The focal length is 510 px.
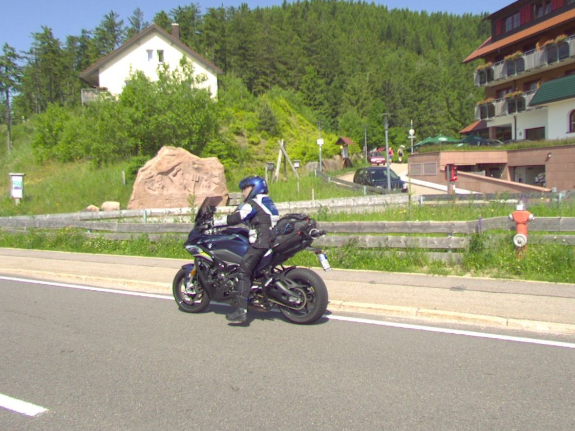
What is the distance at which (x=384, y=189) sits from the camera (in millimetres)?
19854

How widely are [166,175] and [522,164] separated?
19.1 meters

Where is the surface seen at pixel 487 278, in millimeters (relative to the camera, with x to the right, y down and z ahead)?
(2924, 882, 7456)

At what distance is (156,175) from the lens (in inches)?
729

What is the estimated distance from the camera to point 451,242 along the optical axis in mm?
8141

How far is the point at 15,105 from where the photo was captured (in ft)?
259

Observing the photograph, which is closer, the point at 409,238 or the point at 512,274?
the point at 512,274

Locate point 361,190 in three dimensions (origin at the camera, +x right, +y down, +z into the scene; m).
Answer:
(3.19, -1.06, 21.77)

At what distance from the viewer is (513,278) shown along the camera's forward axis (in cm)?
734

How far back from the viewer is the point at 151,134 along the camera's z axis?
2599 centimetres

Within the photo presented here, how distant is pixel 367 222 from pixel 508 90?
3988 centimetres

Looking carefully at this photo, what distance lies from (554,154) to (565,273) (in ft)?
66.5

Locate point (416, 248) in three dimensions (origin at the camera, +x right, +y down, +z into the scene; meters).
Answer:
(2.14, 0.52, 8.48)

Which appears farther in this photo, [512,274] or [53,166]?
[53,166]

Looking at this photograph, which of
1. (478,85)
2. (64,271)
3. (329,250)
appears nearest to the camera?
(329,250)

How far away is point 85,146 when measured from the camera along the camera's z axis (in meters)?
29.8

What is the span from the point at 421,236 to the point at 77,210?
45.2 feet

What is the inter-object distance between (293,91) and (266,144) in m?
21.2

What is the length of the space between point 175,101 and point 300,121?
25101 millimetres

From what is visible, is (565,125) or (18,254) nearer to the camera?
(18,254)

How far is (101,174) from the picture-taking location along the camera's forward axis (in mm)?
22668

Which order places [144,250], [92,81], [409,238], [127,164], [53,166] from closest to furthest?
[409,238], [144,250], [127,164], [53,166], [92,81]

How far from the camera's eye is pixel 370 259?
552 centimetres
